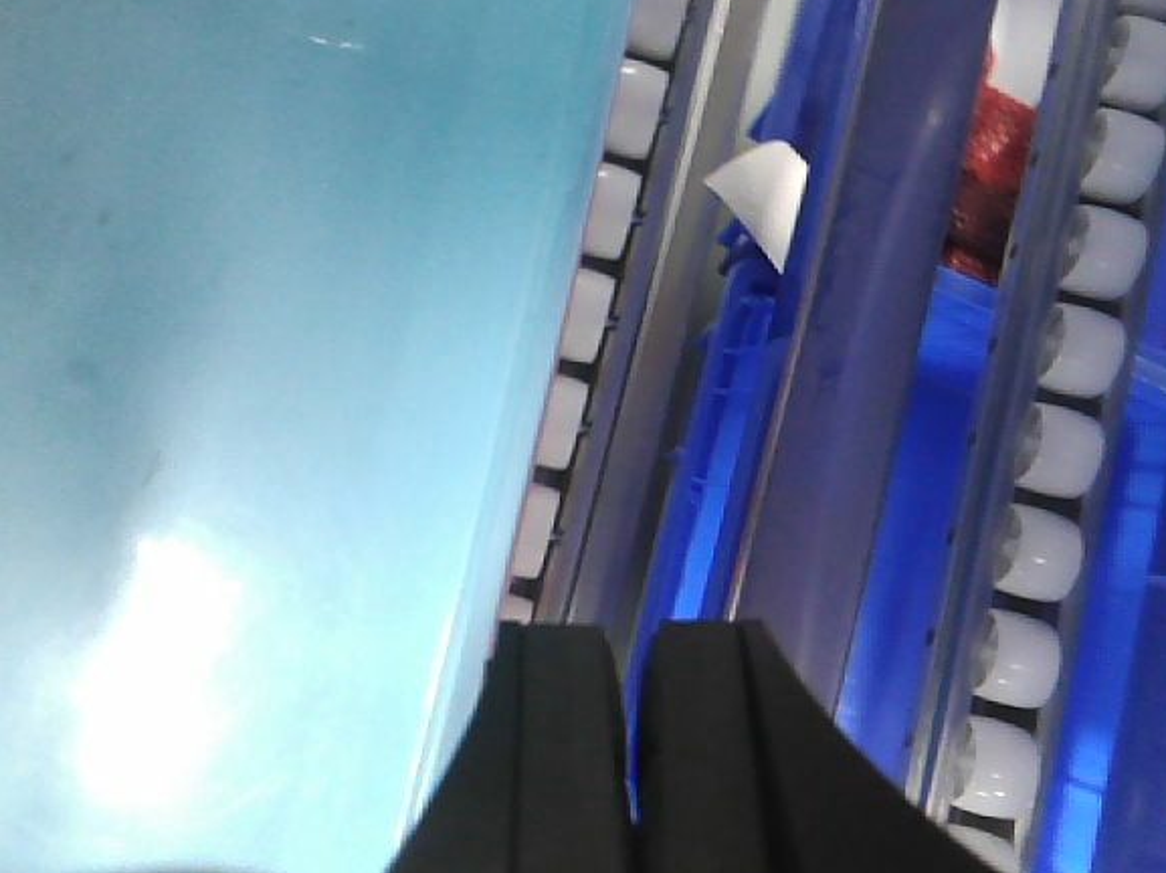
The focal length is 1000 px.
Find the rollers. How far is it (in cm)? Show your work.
Pixel: (1047, 473)
Edges: (1053, 495), (1074, 411)
Size in pixels = √((1074 − 1053)² + (495 − 411)²) = 87 px
Real size ≈ 2.9 cm
Distance from the camera = focal length × real size / size in pixels = 1000 × 2.9 / 87 = 33.3 cm
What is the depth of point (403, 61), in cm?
26.7
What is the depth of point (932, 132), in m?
0.30
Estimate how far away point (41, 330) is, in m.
0.25
